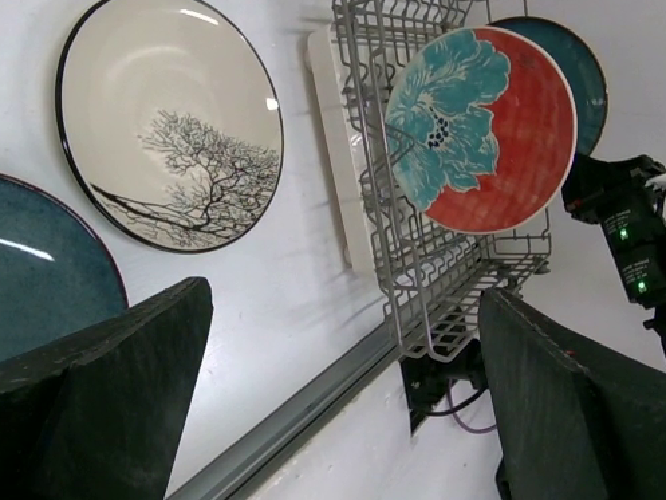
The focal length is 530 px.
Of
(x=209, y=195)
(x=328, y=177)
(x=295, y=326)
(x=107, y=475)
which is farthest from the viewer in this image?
(x=328, y=177)

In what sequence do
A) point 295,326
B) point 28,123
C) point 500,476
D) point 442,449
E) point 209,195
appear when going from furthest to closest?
point 500,476, point 442,449, point 295,326, point 209,195, point 28,123

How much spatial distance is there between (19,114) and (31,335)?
0.480 feet

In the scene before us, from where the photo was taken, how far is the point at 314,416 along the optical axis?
23.34 inches

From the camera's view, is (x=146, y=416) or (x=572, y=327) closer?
(x=146, y=416)

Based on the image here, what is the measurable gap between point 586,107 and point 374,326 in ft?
1.195

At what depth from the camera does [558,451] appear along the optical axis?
3.42 inches

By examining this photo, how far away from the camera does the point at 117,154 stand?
1.339 feet

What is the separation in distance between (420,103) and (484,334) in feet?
1.607

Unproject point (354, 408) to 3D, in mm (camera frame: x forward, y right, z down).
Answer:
(637, 26, 190)

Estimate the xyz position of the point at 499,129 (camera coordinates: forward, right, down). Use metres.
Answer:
(0.545, 0.176, -0.128)

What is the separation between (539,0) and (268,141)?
0.590 metres

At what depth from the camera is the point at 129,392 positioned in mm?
102

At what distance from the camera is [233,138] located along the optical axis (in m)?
0.493

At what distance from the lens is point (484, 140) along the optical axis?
0.558 m

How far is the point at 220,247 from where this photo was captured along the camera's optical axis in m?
0.460

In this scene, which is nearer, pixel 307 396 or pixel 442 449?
pixel 307 396

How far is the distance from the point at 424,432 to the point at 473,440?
189mm

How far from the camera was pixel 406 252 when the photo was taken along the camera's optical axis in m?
0.645

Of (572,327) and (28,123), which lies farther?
(572,327)

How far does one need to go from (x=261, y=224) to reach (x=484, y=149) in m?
0.251

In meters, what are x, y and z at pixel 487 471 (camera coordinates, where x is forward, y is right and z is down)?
(0.968, 0.286, 0.410)

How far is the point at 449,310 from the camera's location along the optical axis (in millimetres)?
764
